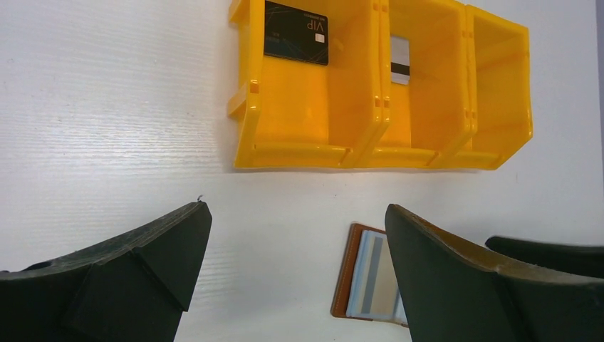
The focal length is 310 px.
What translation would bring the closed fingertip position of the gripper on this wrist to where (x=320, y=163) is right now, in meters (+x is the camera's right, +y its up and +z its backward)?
(0.018, 0.027, -0.151)

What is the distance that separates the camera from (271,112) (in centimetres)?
30.9

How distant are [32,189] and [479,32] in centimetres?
47.3

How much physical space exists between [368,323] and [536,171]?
15.98 inches

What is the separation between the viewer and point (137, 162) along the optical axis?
0.257 meters

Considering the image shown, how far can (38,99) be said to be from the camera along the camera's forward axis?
0.751 ft

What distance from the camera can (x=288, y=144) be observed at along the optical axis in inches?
10.68

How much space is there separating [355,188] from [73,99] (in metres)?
0.275

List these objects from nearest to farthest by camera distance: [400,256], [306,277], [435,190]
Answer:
[400,256]
[306,277]
[435,190]

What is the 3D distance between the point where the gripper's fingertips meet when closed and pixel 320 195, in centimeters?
18.7

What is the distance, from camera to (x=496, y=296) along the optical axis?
0.060 m

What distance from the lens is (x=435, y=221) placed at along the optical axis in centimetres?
41.1

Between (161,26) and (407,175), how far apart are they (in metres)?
0.314

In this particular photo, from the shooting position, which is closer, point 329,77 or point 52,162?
point 52,162

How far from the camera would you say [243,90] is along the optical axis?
235 millimetres

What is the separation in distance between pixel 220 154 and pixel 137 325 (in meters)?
0.212

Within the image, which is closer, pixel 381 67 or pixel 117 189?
pixel 117 189

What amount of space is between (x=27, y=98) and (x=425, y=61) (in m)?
0.389

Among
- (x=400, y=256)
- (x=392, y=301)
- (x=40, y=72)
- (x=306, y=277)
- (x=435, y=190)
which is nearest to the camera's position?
(x=400, y=256)

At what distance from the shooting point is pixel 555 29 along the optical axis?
1.864ft

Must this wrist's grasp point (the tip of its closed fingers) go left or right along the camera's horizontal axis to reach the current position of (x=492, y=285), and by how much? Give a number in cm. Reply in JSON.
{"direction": "right", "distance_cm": 4.2}

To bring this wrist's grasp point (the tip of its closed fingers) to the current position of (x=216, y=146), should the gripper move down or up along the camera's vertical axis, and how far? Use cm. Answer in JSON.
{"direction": "up", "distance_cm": 4.3}

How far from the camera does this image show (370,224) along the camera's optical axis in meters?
0.364

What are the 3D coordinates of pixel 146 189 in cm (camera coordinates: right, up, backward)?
(-13.5, -1.2, -26.0)

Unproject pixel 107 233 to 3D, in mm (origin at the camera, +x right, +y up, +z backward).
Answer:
(-159, -47, -246)

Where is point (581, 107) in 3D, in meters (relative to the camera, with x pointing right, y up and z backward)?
(0.544, 0.133, -0.604)

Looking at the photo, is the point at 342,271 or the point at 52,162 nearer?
the point at 52,162
